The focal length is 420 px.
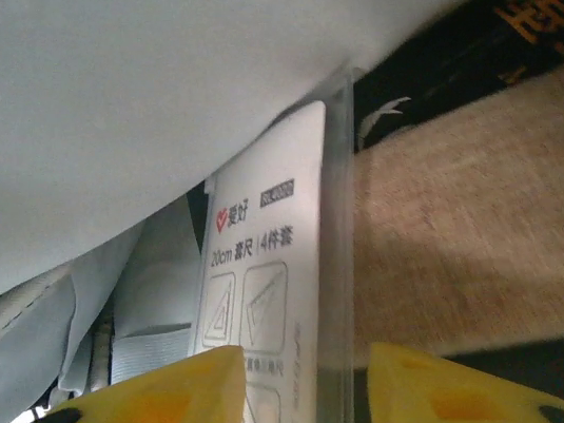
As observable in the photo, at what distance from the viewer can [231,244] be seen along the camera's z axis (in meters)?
0.135

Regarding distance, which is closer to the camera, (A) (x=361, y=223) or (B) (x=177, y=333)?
(A) (x=361, y=223)

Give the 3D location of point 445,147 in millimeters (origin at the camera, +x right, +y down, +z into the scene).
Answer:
(42, -16, 104)

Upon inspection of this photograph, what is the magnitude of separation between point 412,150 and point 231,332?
2.87 inches

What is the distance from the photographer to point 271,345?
0.356 feet

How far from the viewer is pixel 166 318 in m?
0.214

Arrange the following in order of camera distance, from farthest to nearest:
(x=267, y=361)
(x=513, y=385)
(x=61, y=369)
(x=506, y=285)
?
1. (x=61, y=369)
2. (x=267, y=361)
3. (x=506, y=285)
4. (x=513, y=385)

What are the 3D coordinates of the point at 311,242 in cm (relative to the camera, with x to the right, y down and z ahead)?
(0.8, 0.8, 10.7)

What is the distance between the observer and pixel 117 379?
7.72 inches

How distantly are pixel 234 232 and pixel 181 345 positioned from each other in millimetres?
98

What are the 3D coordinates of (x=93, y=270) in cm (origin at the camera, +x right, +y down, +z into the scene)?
(-7.9, 2.5, 17.7)

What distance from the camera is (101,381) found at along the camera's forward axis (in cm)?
19.7

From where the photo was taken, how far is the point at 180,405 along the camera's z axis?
0.070 meters

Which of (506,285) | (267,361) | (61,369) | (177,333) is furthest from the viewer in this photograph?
(177,333)

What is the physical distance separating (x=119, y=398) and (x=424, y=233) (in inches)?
2.89

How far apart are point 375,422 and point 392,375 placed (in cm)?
1.5

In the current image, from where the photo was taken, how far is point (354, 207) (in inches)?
4.45

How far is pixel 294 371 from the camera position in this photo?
0.330 feet

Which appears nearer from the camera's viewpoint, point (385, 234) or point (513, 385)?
point (513, 385)

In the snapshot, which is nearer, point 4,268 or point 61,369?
point 4,268

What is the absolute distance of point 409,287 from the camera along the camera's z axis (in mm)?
99

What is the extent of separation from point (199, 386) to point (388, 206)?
0.064 metres
